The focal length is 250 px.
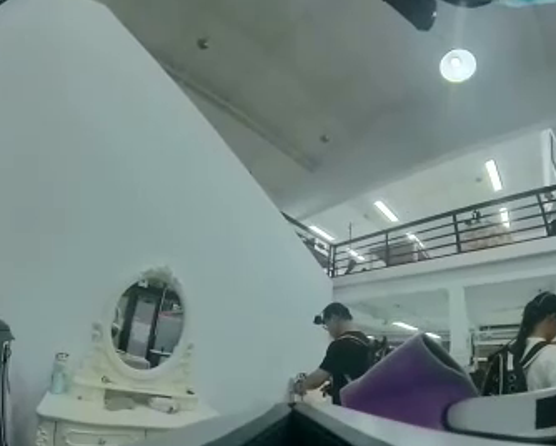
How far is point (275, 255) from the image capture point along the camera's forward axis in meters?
2.277

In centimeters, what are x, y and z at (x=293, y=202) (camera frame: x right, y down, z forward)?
(39.8, -53.5, 648.2)

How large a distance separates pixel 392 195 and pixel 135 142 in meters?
5.171

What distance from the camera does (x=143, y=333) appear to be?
1.379 metres

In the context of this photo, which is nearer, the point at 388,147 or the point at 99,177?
the point at 99,177

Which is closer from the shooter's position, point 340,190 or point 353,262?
point 353,262

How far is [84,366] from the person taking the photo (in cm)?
105.1

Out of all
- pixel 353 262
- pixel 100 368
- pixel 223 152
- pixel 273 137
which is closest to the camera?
pixel 100 368

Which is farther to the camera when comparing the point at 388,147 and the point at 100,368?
the point at 388,147

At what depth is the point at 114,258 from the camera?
1.391 metres

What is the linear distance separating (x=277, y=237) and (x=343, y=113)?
376.7cm

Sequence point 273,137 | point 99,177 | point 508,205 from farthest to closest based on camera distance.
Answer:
point 273,137, point 508,205, point 99,177

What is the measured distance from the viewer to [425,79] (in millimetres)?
3962

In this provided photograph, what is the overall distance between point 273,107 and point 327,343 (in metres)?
4.714

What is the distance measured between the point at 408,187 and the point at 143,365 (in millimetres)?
5733

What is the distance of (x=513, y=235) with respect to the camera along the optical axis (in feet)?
10.211

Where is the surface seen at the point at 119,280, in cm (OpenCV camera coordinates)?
(-97.1, 31.0, 136.6)

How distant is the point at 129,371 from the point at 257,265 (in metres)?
1.255

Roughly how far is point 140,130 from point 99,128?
30.2 cm

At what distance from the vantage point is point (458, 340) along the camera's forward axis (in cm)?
279.2

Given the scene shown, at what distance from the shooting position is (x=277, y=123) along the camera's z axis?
556.7 cm

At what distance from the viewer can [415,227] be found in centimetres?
428.1

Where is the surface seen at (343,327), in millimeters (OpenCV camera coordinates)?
(460, 708, 1601)
